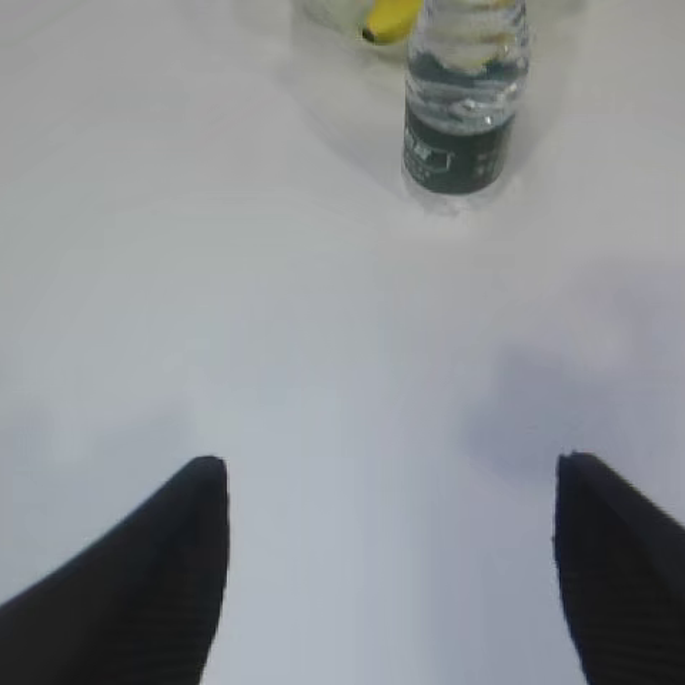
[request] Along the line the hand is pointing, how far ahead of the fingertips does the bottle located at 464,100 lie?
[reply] 242 millimetres
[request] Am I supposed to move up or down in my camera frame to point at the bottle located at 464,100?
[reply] up
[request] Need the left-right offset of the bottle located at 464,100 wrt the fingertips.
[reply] right by 36 millimetres
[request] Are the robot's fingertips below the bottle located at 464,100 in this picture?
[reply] yes
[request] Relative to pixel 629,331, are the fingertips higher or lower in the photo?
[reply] lower
